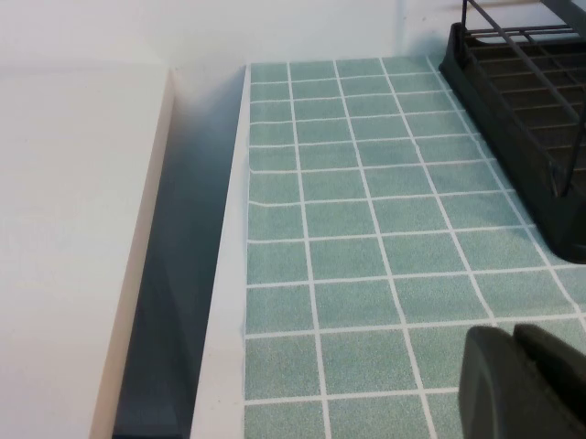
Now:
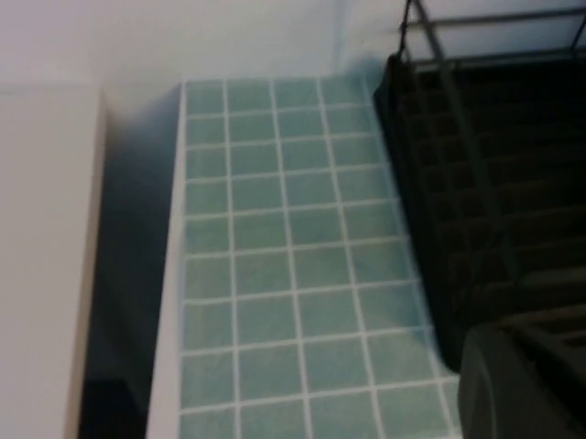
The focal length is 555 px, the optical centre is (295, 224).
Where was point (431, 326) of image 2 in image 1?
[533, 225]
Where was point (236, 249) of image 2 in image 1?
[303, 168]
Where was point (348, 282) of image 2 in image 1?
[428, 192]
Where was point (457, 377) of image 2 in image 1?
[574, 265]
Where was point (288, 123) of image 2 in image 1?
[353, 85]
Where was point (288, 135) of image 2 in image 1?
[353, 94]
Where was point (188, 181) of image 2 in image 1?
[251, 123]
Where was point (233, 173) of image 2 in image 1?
[298, 118]
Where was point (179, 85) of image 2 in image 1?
[243, 67]
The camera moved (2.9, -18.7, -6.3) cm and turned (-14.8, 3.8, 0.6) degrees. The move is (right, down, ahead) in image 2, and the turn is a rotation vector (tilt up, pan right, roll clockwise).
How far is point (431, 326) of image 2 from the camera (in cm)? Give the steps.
Match in image 1: (533, 225)
Lens distortion: small
With the camera's turn undone = (533, 225) rotated by (14.8, -3.8, -0.6) degrees = (497, 78)
Disparity in y = 78 − 326 = -248 px
Pixels from centre = 78 − 224 = -146 px
Depth = (focal length × move down − pixels from centre × move ahead) ÷ disparity = (555 × (-18.7) − (-146) × (-6.3)) ÷ (-248) = (-10378.5 − 919.8) ÷ (-248) = -11298.3 ÷ (-248) = 45.6 cm
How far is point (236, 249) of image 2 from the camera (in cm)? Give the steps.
Match in image 1: (303, 168)
Lens distortion: small
With the camera's turn undone = (303, 168) rotated by (14.8, -3.8, -0.6) degrees = (264, 16)
Disparity in y = 16 − 249 = -233 px
Pixels from centre = 16 − 224 = -208 px
Depth = (focal length × move down − pixels from centre × move ahead) ÷ disparity = (555 × (-18.7) − (-208) × (-6.3)) ÷ (-233) = (-10378.5 − 1310.4) ÷ (-233) = -11688.9 ÷ (-233) = 50.2 cm
